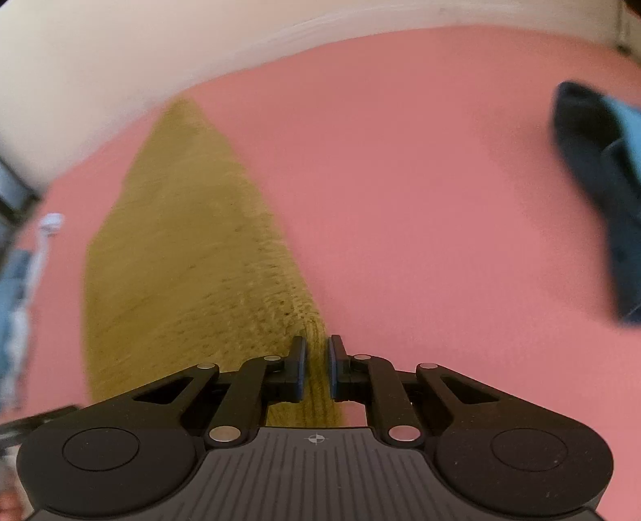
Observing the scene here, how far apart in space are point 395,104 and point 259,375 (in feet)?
1.104

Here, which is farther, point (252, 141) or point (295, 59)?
point (295, 59)

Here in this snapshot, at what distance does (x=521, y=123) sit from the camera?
9.84 inches

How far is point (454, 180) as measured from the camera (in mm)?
236

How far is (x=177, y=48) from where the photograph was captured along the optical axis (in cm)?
49.6

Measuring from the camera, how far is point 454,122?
0.897 feet

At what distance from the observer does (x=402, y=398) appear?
0.229 feet

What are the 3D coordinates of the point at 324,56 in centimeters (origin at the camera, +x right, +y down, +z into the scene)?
(0.7, -36.9, 46.2)

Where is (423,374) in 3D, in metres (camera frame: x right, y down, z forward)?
(0.031, 0.034, 0.083)

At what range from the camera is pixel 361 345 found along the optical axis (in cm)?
19.2

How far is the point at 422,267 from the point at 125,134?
2.561ft

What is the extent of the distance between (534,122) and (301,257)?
28.9 cm

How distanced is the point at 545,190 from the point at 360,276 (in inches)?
7.01

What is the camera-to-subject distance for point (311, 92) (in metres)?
0.389

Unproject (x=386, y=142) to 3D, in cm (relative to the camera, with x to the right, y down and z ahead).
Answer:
(6.5, -11.8, 28.4)

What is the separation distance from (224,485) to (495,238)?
0.221 m

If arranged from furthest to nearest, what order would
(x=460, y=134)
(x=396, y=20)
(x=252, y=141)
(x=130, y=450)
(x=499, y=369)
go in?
(x=396, y=20), (x=252, y=141), (x=460, y=134), (x=499, y=369), (x=130, y=450)

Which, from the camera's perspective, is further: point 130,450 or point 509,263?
point 509,263

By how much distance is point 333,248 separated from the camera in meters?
0.237

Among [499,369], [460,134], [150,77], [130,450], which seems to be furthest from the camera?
[150,77]

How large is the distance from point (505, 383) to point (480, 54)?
464mm

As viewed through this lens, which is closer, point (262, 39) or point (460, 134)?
point (460, 134)

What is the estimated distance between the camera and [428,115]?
0.290 metres
